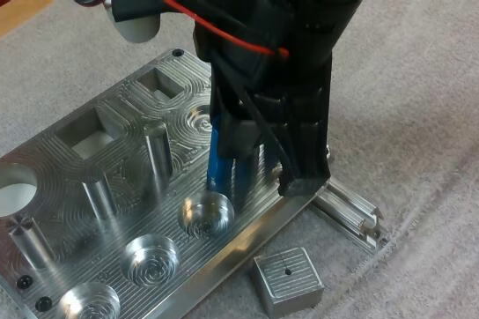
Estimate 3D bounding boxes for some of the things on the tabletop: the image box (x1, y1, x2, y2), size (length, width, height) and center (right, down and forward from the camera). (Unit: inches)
- metal cube: [254, 248, 324, 319]; [1.7, 1.6, 1.1]; [1.3, 3.6, 15.3] in

